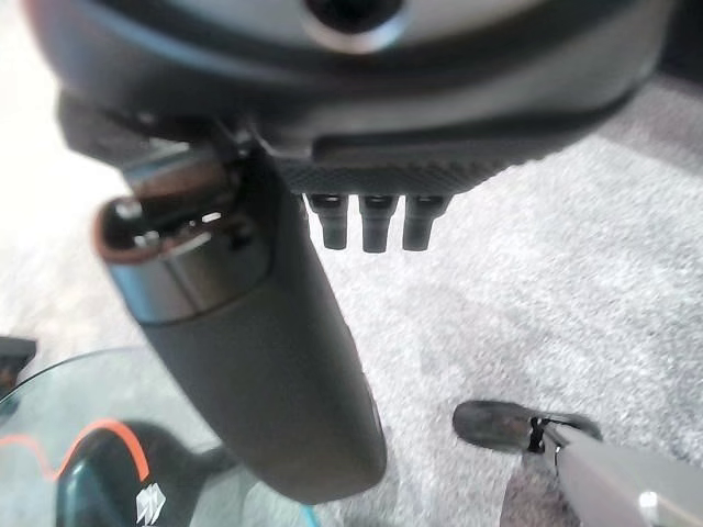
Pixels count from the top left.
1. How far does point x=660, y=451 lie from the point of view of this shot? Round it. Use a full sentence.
From where the picture was taken, point x=660, y=451 is about 0.43 m away.
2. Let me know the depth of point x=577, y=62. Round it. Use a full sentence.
The z-distance from the camera to point x=577, y=62 is 0.05 m.
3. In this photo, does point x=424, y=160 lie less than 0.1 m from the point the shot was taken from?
yes
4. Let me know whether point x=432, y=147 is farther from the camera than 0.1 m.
no
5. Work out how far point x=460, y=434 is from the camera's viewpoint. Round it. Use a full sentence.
The camera's distance to point x=460, y=434 comes out to 0.51 m.
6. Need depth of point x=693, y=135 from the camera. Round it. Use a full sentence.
In this image, the depth of point x=693, y=135 is roughly 0.49 m.
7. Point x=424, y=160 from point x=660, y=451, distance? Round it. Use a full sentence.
Point x=424, y=160 and point x=660, y=451 are 0.60 m apart.
